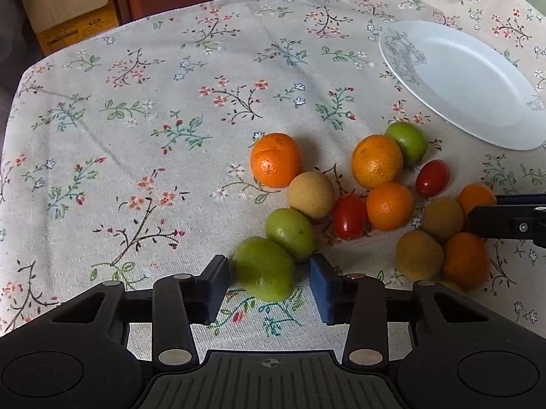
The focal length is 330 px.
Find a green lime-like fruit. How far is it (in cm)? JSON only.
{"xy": [412, 141], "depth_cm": 20.2}
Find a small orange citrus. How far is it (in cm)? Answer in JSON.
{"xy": [276, 157], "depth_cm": 18.8}
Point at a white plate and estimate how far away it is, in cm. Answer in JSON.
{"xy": [470, 84], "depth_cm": 28.1}
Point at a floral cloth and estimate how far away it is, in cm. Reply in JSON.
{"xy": [129, 180], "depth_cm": 19.9}
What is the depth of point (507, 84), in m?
0.293
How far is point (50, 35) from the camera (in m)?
0.361
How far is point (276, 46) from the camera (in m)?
0.292
